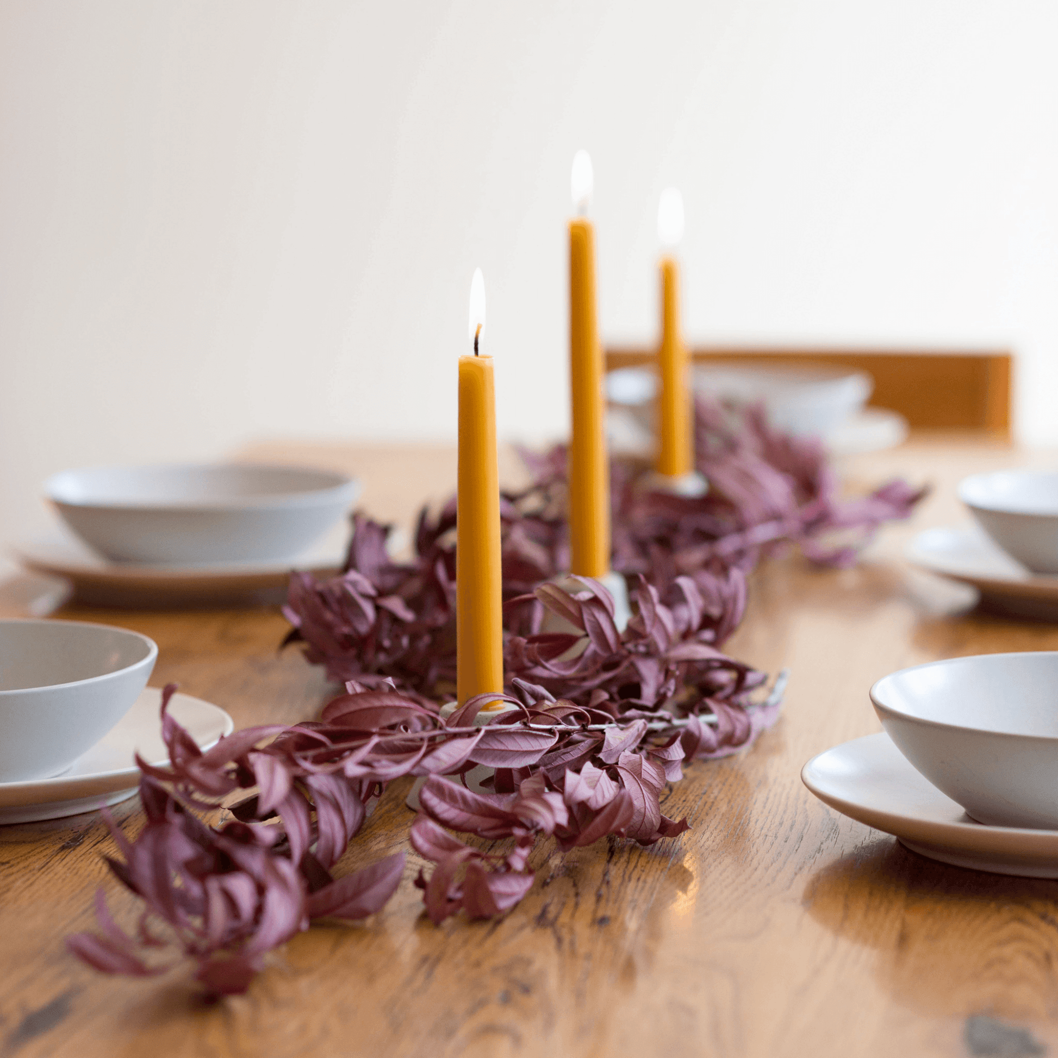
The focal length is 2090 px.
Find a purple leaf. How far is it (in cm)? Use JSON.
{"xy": [466, 808], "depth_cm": 103.7}
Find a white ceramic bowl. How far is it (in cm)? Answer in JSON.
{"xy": [201, 510], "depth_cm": 158.7}
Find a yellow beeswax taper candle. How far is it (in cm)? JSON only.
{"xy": [478, 523], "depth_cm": 109.5}
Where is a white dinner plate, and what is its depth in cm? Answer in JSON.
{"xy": [176, 579], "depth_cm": 158.7}
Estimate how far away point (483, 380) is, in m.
1.091
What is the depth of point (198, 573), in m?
1.585
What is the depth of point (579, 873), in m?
1.069
